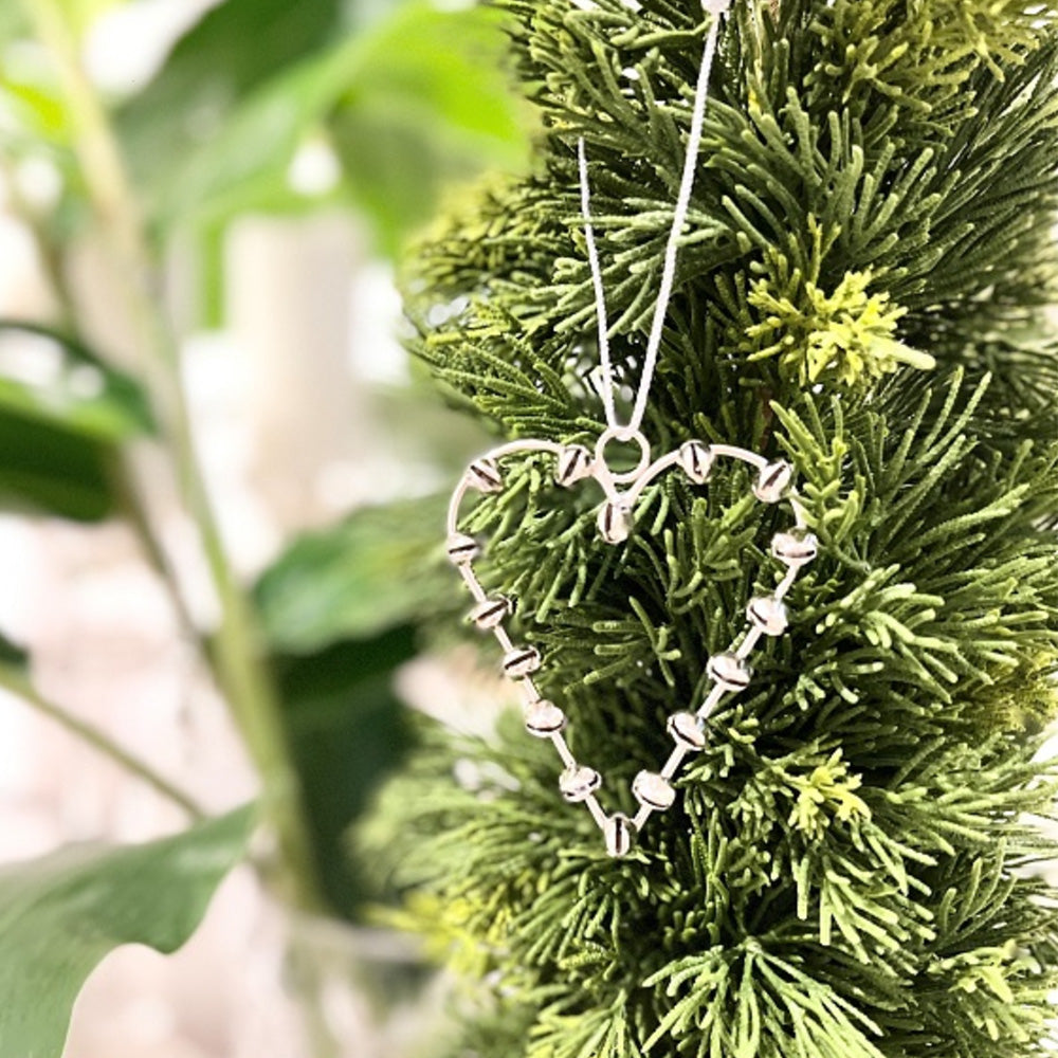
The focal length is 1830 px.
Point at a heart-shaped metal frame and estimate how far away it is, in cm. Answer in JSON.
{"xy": [616, 531], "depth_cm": 47.2}
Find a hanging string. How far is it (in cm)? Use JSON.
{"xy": [598, 289], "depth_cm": 47.6}
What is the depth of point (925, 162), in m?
0.460
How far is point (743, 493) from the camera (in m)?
0.479
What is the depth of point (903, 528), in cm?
48.8
